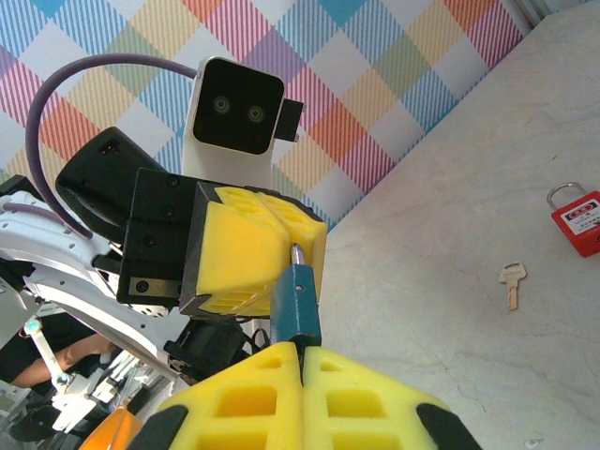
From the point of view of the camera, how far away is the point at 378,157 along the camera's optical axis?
2.458 feet

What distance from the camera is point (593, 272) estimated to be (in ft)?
0.932

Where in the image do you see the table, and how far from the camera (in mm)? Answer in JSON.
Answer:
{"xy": [450, 234], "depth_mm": 446}

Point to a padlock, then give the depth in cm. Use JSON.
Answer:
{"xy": [580, 219], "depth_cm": 30.0}

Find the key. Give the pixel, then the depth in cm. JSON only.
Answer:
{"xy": [510, 282], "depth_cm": 33.4}

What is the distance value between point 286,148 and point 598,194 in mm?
509

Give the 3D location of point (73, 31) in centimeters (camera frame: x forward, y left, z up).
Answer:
(61.4, 37.4, 32.8)

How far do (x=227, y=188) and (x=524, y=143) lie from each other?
44.2 centimetres

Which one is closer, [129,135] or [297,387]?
[297,387]

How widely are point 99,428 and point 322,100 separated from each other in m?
0.761

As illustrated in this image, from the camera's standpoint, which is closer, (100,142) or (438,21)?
(100,142)

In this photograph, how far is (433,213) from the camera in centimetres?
50.2

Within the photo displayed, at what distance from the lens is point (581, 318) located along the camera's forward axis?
268 millimetres

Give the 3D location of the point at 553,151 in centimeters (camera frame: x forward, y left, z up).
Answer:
(41.0, -29.0, 8.4)

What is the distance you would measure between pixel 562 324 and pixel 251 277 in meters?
0.269

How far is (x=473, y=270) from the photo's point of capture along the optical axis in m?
0.377

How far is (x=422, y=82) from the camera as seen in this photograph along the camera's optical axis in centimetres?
72.0

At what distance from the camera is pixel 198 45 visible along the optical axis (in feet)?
2.120

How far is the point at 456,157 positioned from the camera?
0.563 m

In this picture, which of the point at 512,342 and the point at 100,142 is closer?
the point at 100,142
